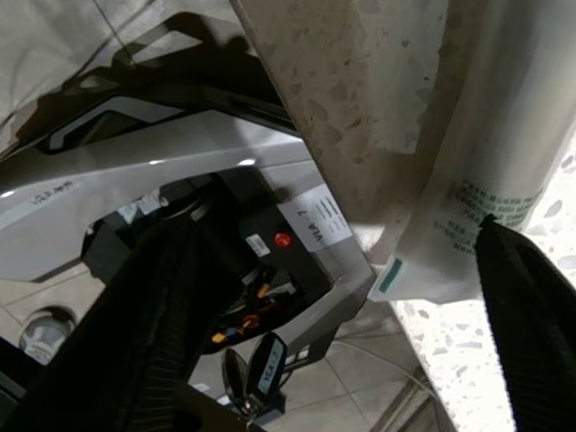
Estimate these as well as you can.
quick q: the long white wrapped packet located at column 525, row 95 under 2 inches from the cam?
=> nope
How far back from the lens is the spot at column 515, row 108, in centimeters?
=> ~12.3 centimeters
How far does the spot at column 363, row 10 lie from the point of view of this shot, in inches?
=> ~5.0 inches
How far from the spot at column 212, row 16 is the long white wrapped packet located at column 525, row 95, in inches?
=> ~35.8 inches
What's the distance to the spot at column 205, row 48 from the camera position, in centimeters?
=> ~97.4 centimeters
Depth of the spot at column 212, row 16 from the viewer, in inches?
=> ~38.1 inches
